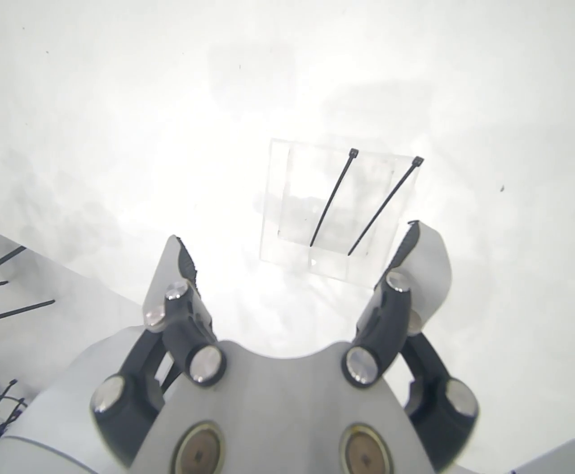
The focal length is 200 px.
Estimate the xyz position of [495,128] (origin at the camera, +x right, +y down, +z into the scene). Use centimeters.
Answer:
(13.0, -6.3, 13.4)

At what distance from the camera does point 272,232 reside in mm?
201

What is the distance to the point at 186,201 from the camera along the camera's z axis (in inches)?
8.46

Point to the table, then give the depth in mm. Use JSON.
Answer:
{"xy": [135, 135], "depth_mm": 201}

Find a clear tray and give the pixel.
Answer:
[276, 202]

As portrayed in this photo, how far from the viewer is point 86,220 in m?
0.258

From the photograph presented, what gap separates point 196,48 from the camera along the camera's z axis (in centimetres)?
16.0

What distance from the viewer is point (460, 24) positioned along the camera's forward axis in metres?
0.122

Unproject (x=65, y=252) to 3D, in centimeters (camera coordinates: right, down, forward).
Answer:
(-34.1, 4.3, 28.8)

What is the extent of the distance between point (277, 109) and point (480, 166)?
0.158m

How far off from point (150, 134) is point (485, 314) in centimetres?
35.2

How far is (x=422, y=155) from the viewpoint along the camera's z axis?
0.149 meters

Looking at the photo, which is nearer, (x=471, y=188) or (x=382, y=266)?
(x=471, y=188)

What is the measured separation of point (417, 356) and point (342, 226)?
0.377 feet

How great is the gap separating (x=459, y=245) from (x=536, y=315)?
0.087 metres

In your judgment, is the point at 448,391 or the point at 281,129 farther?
the point at 281,129

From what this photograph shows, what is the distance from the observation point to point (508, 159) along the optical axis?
13.8 centimetres

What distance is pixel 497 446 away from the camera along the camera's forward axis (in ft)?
0.700

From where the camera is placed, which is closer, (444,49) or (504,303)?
(444,49)
